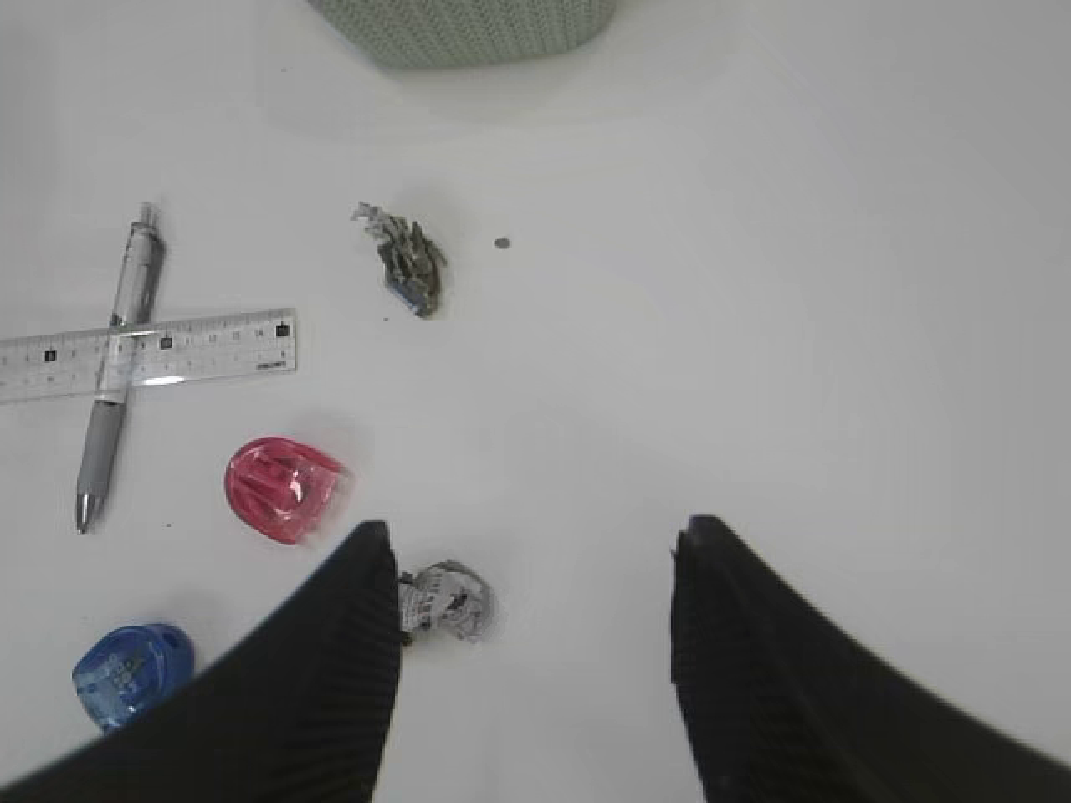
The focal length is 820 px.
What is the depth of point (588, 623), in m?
0.309
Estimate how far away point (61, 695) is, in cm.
33.5
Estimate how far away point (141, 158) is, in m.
0.395
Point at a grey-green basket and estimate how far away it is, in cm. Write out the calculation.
Pixel: (399, 32)
Opposite edges: (343, 34), (594, 34)
Apparent size = 594 - 343 = 251 px
Physical size ≈ 10.8 cm
Depth = focal length · physical size / apparent size = 820 · 10.8 / 251 = 35.3 cm
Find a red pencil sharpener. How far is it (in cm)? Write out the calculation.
Pixel: (280, 484)
Opposite edges: (233, 457), (324, 512)
Apparent size = √((324 - 233)² + (512 - 457)²) = 106 px
Physical size ≈ 4.3 cm
Depth = focal length · physical size / apparent size = 820 · 4.3 / 106 = 33.3 cm
